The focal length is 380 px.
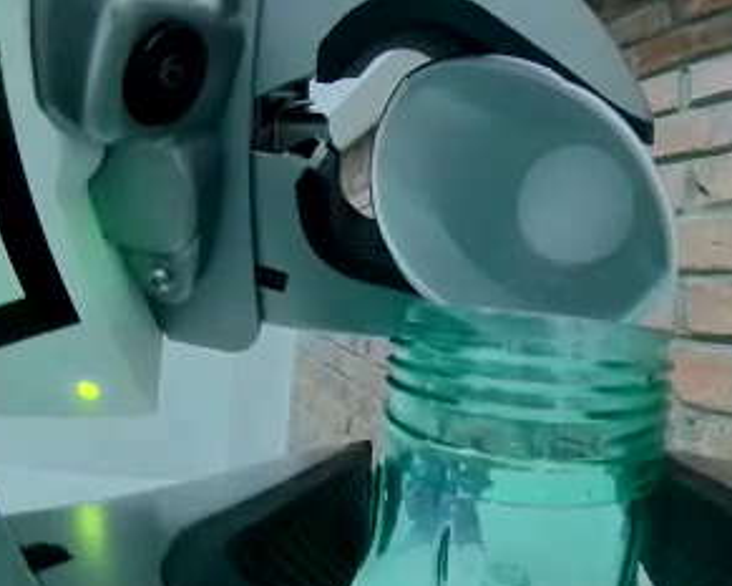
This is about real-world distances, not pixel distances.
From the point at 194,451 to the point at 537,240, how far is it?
1369mm

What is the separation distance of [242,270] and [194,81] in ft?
0.174

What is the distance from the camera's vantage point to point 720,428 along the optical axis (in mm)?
199

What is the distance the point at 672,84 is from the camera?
0.257m

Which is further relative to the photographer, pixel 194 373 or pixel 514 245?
pixel 194 373

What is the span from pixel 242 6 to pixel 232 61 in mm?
14

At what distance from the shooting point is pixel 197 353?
1.224 metres

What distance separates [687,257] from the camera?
240 mm

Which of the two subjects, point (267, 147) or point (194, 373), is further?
point (194, 373)

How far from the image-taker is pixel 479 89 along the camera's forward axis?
9.1 cm

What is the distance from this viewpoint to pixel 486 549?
45 millimetres

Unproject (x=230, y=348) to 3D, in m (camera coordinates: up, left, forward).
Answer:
(-0.018, 0.044, 0.129)

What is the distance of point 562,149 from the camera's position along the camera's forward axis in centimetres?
8.6

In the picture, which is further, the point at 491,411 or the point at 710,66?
the point at 710,66

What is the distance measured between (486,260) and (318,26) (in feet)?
0.256

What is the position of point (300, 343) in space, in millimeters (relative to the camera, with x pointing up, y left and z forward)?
(-153, 201, 1210)

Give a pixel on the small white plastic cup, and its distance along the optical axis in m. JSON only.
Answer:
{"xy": [514, 207], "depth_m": 0.098}

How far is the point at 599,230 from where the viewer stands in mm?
85
